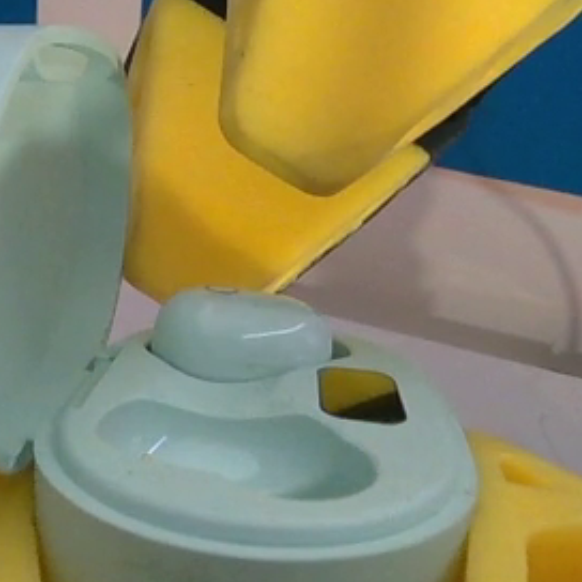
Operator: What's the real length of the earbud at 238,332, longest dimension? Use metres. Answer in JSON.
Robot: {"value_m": 0.019}
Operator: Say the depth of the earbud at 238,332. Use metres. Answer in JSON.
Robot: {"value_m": 0.089}
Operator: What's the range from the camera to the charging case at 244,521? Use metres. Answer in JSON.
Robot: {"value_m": 0.059}
